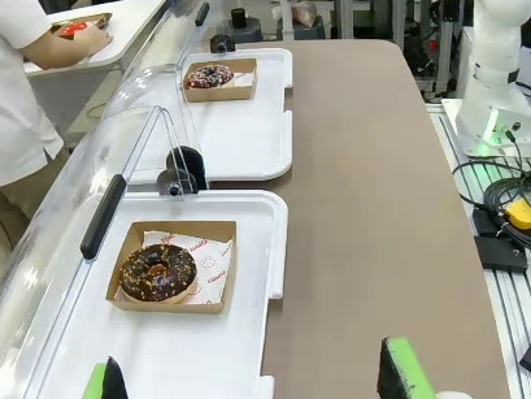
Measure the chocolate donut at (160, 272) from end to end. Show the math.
Real size ≈ 9.0 cm
Edges: (121, 273), (196, 273)
Size in pixels = 196 - 121 = 75 px
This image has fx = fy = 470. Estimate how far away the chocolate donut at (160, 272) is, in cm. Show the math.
Depth = focal length * real size / size in pixels = 470 * 9.0 / 75 = 56.4 cm
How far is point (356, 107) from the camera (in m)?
0.811
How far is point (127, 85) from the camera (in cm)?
59.9
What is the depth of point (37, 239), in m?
0.414
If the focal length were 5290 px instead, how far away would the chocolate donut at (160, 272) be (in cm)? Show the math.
Depth = focal length * real size / size in pixels = 5290 * 9.0 / 75 = 634.8 cm
